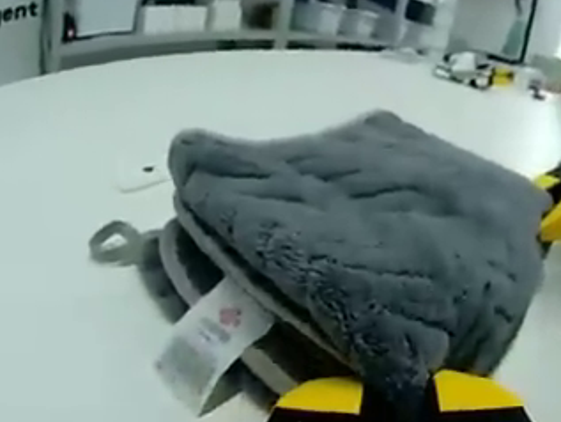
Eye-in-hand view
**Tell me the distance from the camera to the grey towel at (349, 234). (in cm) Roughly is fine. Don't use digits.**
thirteen centimetres

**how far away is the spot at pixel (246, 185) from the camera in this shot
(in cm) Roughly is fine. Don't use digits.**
fifteen centimetres

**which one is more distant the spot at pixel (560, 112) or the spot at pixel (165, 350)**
the spot at pixel (560, 112)

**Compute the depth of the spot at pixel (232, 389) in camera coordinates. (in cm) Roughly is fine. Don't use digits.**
thirteen centimetres

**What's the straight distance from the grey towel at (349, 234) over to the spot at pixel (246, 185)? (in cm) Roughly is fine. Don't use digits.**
five centimetres

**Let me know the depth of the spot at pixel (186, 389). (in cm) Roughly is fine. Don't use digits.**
thirteen centimetres

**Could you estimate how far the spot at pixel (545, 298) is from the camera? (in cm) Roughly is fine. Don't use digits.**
eighteen centimetres

